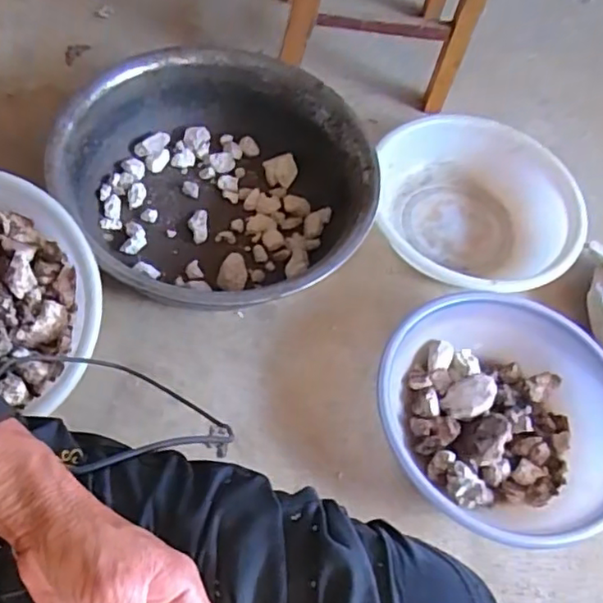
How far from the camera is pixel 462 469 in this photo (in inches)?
30.92

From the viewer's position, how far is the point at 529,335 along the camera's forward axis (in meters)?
0.876

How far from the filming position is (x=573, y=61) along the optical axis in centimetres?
126.0

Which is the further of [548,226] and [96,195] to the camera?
[548,226]

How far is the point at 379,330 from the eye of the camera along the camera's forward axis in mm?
901

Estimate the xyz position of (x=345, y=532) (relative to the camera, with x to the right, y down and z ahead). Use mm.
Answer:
(22, 126, 337)

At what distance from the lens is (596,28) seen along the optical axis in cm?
128.8

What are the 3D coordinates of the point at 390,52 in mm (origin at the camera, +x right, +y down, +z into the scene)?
(135, -409, 1059)

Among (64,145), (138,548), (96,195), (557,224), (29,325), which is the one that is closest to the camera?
(138,548)

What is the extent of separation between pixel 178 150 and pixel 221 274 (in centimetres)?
25.1

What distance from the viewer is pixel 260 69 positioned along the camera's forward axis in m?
0.966

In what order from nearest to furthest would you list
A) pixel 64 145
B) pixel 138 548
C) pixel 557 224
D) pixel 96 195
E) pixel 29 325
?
pixel 138 548 → pixel 29 325 → pixel 64 145 → pixel 96 195 → pixel 557 224

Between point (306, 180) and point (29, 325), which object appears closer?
point (29, 325)

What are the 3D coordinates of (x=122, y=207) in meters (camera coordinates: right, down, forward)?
(-0.282, -0.147, 0.920)

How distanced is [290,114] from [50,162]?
15.04 inches

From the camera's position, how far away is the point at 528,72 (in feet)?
4.011

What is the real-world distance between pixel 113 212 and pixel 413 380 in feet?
1.645

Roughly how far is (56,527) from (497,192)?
90.5 centimetres

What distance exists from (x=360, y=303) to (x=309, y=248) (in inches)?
4.37

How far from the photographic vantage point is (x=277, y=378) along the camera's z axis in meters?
0.845

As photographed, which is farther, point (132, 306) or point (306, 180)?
point (306, 180)

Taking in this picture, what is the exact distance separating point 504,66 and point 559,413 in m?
0.676

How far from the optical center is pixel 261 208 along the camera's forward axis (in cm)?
95.5
